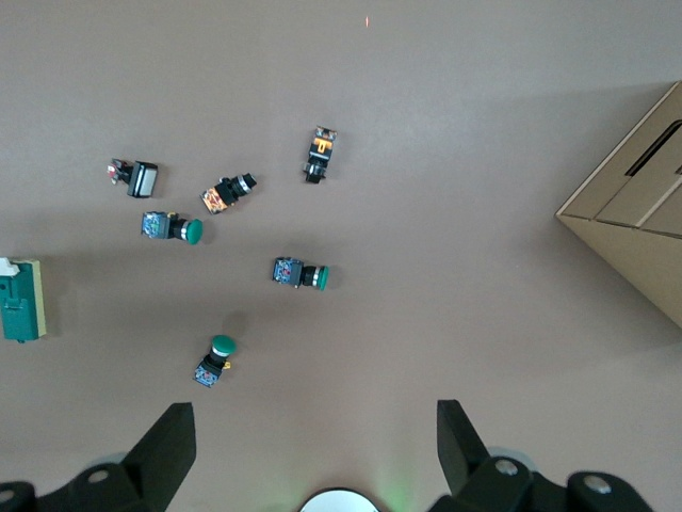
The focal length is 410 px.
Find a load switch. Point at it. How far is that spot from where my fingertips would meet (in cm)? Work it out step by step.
Where the fingertips would meet: at (316, 408), depth ≈ 16.4 cm
Load switch: at (21, 301), depth ≈ 60.5 cm
Forward = object depth − fingertip depth = 60.5 − 16.4 = 44.1 cm
Right of the fingertips ≈ -46.6 cm
Down from the fingertips ≈ 0.5 cm
Total distance = √(forward² + right² + down²) = √(44.1² + (-46.6)² + 0.5²) = 64.2 cm
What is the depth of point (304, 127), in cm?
58.7
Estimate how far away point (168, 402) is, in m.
0.676
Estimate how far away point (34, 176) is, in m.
0.603
